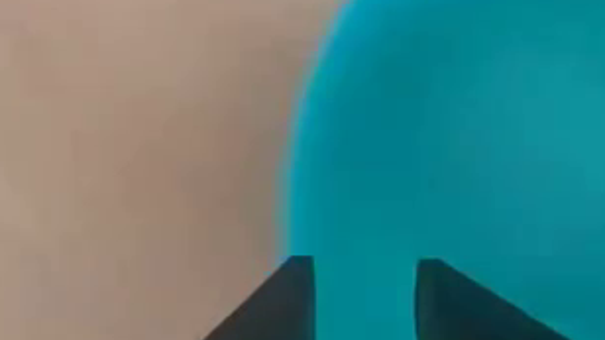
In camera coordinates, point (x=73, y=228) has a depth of 197 mm.
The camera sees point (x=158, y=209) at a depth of 198 mm.
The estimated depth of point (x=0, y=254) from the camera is 196 mm.
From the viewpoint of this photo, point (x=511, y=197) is 175 mm away.
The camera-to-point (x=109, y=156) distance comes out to 195 mm.
